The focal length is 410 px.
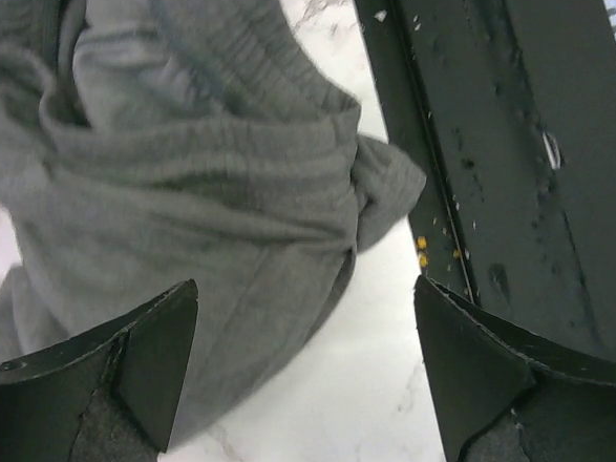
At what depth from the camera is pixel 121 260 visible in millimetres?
228

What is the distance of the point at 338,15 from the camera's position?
0.275 m

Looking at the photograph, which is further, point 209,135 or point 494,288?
point 494,288

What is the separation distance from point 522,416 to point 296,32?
10.66 inches

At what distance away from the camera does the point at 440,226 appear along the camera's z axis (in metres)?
0.261

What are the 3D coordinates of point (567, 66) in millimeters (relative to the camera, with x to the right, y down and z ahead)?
(156, -99, 245)

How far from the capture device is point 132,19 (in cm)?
19.6

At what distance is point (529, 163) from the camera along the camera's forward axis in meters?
0.247

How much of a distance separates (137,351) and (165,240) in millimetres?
131

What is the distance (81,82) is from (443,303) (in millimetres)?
200

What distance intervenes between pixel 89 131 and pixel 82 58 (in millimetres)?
37

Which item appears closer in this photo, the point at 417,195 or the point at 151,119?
the point at 151,119

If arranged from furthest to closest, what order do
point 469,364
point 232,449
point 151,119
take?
point 232,449, point 151,119, point 469,364

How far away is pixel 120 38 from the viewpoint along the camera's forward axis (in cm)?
19.7

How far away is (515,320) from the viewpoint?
9.68 inches

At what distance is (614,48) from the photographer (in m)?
0.241

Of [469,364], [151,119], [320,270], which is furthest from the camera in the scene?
[320,270]

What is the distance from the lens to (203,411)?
0.746 ft

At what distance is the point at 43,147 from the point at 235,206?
10.6 centimetres

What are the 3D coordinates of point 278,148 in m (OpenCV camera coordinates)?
(-0.015, -0.042, 0.211)

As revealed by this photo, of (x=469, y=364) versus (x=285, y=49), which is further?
(x=285, y=49)

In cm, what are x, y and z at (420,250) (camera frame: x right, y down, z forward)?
(7.1, 1.2, 26.1)

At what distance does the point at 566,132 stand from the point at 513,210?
55 millimetres
